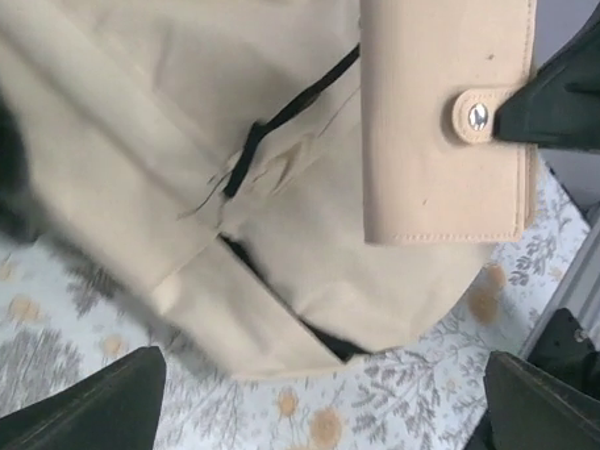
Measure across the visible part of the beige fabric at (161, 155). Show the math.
Physical size ≈ 18.3 cm
Edge pixels: (51, 215), (336, 62)
Size in the image = √((336 - 51)² + (215 - 62)²) = 323 px
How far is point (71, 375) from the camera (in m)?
0.35
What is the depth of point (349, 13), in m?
0.32
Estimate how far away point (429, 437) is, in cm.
49.2
